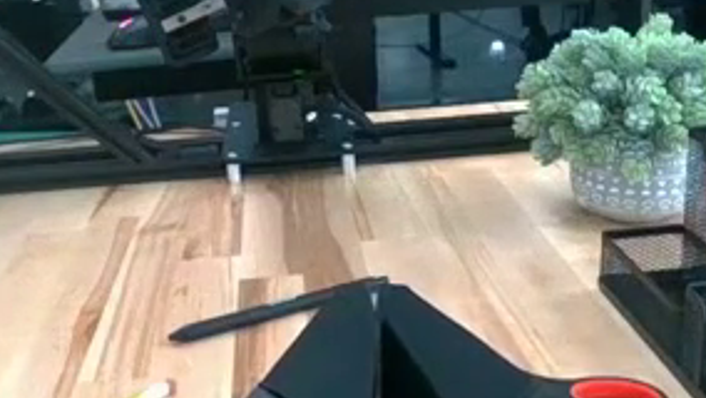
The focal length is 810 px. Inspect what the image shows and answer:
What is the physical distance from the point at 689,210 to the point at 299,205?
0.984ft

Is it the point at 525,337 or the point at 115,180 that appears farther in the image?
the point at 115,180

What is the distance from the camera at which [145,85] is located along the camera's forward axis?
102.7cm

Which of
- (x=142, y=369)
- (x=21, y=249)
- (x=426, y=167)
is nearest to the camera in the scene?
(x=142, y=369)

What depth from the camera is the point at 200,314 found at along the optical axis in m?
0.501

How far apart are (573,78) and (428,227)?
150 mm

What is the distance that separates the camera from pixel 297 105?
0.748 m

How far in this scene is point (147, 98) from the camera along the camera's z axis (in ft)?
3.400

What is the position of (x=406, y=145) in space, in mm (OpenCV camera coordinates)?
(49, -51, 772)

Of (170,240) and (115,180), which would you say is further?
(115,180)

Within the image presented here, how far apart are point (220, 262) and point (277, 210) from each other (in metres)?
0.101

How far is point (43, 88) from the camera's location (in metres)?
0.706

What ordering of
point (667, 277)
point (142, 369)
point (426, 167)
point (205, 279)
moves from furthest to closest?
point (426, 167) → point (205, 279) → point (667, 277) → point (142, 369)

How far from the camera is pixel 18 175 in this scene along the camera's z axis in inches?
29.20

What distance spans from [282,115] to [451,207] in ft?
0.639

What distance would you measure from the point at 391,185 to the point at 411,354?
0.619m

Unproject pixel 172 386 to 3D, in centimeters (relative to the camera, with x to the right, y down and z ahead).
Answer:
(-9.6, 9.9, 42.5)

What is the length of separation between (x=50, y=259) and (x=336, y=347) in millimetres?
551

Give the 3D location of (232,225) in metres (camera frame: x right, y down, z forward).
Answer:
(-0.096, 0.020, 0.634)

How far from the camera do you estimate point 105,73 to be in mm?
1012

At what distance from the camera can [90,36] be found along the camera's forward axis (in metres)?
1.168

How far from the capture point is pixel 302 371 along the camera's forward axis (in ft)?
0.255

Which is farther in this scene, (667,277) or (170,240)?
(170,240)
